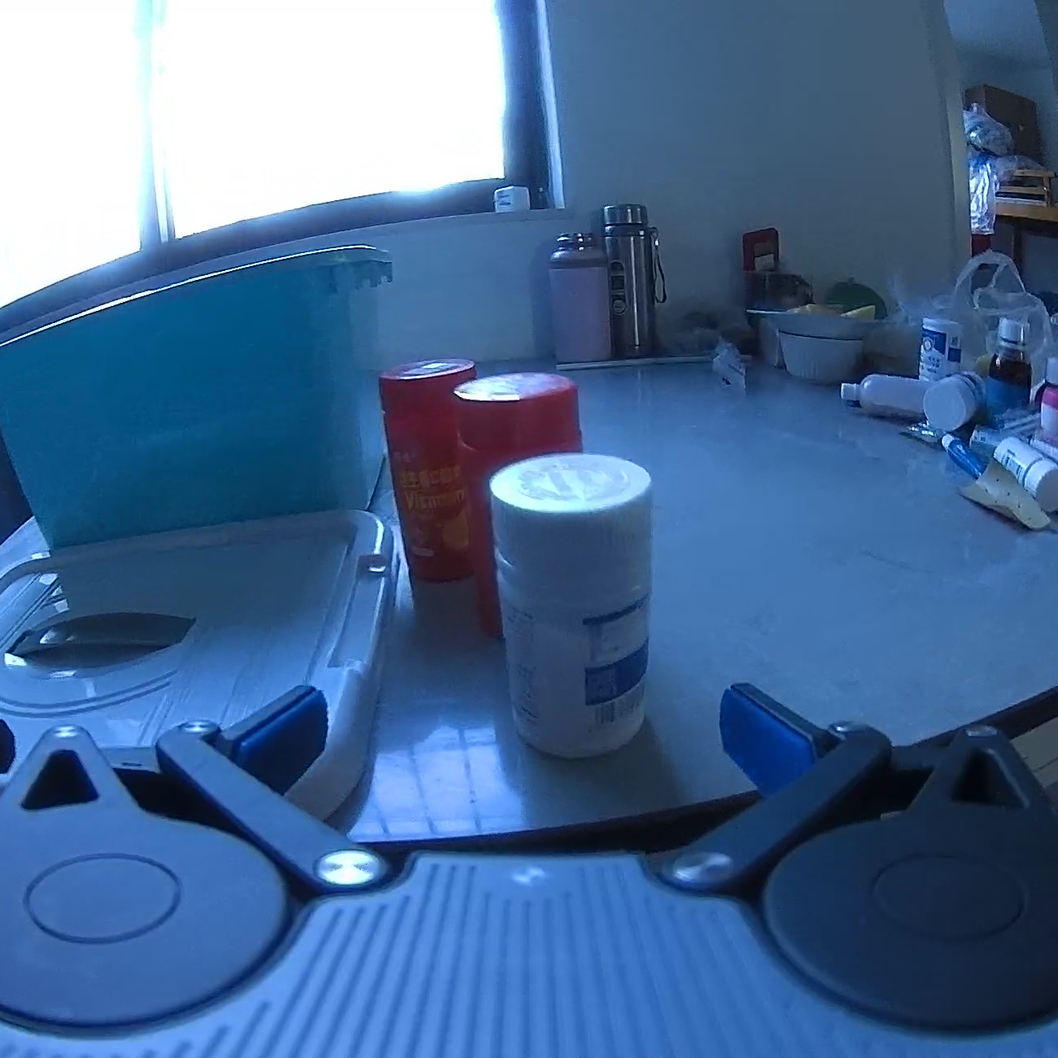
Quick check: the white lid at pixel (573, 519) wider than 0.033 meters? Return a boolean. True
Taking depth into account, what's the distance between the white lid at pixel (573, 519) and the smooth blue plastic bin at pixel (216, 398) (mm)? 266
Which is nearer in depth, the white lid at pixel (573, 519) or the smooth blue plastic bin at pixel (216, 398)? white lid
